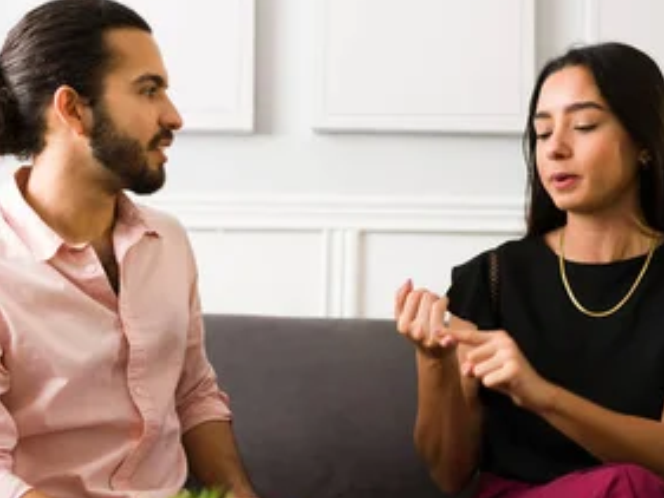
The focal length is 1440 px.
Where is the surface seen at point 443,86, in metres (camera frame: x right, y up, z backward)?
(0.22, 0.32, -2.87)

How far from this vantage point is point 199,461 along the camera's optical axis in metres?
2.14

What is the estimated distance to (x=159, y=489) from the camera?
6.55 feet

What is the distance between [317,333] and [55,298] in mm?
660

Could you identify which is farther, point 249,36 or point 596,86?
point 249,36

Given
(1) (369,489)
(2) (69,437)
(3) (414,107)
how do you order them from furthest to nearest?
(3) (414,107), (1) (369,489), (2) (69,437)

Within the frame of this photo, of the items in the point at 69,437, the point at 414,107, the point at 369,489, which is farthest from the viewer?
the point at 414,107

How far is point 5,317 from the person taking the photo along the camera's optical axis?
6.25 ft

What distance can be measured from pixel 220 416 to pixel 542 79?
746 millimetres

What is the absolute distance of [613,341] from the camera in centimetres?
220

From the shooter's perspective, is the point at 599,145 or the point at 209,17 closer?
the point at 599,145

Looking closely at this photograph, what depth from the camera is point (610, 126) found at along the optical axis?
2.24 metres

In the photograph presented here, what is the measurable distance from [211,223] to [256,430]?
23.1 inches

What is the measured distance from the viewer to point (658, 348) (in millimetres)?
2167

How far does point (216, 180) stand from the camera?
114 inches

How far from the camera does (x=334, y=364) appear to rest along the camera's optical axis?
8.13 ft

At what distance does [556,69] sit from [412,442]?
0.66 m

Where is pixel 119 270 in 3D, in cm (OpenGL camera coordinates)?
(-31, -3, -207)

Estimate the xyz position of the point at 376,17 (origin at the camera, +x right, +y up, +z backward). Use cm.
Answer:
(9, 46, -288)

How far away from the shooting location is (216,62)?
2875mm

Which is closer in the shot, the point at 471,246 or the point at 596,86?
the point at 596,86

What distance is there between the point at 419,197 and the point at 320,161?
21 centimetres

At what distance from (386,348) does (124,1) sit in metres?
0.92
